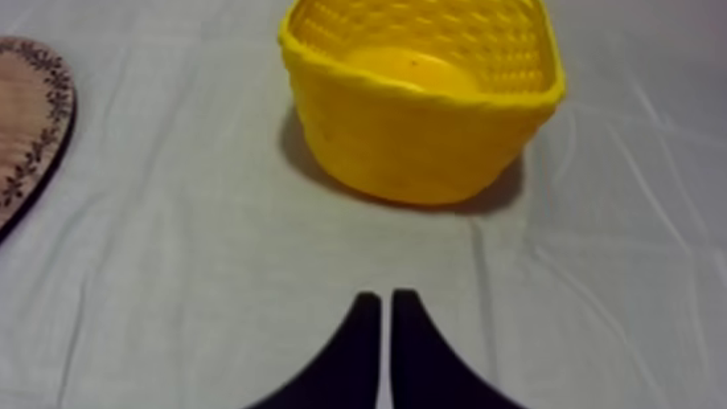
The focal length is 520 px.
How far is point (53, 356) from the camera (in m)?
0.226
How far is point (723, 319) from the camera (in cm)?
34.5
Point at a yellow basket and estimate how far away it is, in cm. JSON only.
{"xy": [420, 52], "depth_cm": 46.5}
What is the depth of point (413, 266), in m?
0.320
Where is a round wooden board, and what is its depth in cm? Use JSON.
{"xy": [13, 102], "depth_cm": 32.9}
